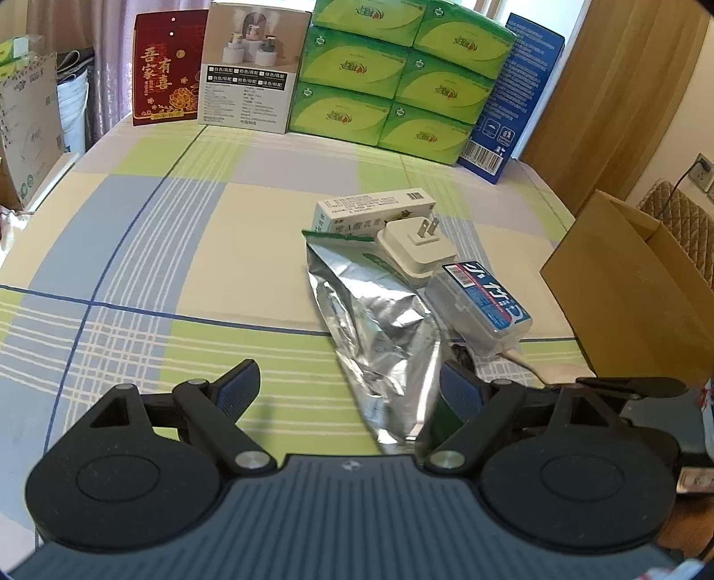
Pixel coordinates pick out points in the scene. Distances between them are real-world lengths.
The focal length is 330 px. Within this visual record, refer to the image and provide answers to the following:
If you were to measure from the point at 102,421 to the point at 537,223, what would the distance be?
537 mm

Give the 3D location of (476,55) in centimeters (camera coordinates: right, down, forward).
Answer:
(16.7, -30.5, 34.4)

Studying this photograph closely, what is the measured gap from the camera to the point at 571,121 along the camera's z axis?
0.56 m

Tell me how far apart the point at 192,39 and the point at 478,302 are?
0.44 m

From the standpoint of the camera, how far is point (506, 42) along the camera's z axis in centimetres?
32.3

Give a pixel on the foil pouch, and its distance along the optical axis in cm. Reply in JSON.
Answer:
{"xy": [384, 330], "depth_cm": 20.5}

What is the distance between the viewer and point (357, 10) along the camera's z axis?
0.30 m

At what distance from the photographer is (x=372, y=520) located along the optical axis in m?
0.04

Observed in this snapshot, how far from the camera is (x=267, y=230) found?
0.948ft

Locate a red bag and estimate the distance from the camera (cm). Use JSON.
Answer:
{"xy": [165, 76], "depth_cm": 32.5}

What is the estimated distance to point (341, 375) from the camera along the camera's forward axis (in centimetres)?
21.5

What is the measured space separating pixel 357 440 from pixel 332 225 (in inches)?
6.45

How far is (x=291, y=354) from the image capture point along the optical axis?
216 mm

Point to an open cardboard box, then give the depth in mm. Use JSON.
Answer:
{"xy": [625, 286], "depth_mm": 238}

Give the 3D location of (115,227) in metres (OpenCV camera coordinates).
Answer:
(-0.211, -0.051, 0.242)

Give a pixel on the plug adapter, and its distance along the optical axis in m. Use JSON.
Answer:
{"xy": [417, 248], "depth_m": 0.280}

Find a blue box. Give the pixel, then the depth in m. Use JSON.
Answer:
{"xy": [513, 98], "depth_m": 0.397}

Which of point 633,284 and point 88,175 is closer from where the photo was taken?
point 633,284

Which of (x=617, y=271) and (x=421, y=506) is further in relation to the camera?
(x=617, y=271)

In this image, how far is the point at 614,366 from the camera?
0.24 meters

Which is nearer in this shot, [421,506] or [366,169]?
[421,506]

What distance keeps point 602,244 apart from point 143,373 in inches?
16.06

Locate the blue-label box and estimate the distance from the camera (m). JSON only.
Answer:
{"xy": [480, 304], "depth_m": 0.236}
